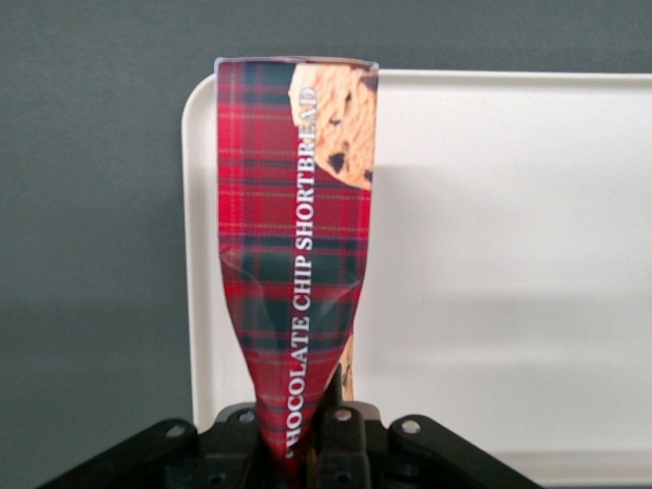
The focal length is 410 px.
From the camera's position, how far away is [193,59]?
0.824 feet

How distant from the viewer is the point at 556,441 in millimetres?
288

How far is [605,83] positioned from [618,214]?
0.09 metres

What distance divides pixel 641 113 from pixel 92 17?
1.141 ft

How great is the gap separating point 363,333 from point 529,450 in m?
0.15

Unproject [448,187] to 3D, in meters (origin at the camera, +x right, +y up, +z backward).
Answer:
(0.079, 0.037, -0.263)

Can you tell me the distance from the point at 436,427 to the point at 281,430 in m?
0.04

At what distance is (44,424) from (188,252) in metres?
0.16

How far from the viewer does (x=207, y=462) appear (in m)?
0.09

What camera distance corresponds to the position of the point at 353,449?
95 millimetres

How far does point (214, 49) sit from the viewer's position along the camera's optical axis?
251mm

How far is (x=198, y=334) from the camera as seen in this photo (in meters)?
0.26

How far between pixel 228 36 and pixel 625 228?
285 mm

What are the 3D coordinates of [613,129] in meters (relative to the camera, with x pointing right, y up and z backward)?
(0.186, 0.075, -0.261)

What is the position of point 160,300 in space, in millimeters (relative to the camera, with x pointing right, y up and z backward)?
(-108, -37, -269)

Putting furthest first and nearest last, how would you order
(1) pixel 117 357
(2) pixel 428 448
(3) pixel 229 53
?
(1) pixel 117 357
(3) pixel 229 53
(2) pixel 428 448

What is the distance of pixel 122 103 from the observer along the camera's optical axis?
25.4cm

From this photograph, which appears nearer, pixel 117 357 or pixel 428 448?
pixel 428 448

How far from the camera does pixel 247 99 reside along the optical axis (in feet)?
0.34

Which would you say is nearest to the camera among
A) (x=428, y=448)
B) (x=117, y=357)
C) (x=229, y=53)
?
(x=428, y=448)

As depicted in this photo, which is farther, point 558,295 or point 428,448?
point 558,295

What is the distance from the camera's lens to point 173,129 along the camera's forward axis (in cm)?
25.6

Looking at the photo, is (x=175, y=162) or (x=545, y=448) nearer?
(x=175, y=162)
